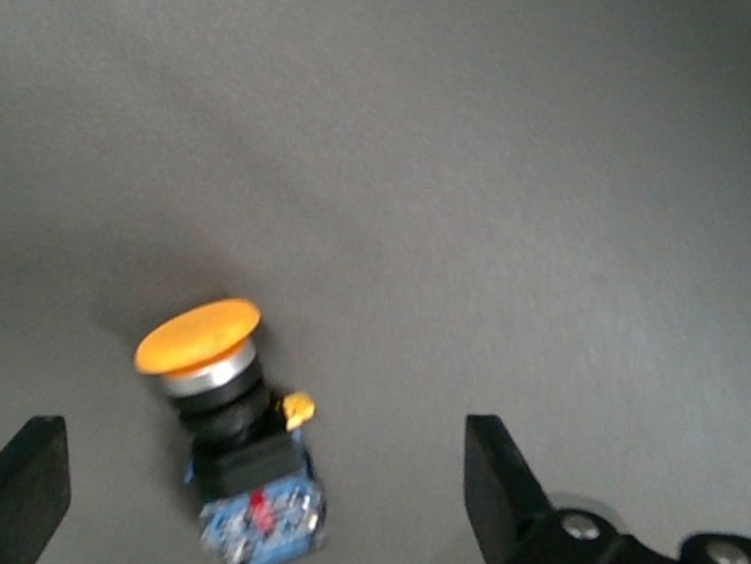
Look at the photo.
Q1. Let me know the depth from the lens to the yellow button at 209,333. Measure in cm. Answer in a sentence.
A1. Seen from the camera, the yellow button at 209,333 lies at a depth of 20.0 centimetres.

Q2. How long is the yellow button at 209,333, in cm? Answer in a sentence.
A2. At full length, the yellow button at 209,333 measures close to 3.9 centimetres.

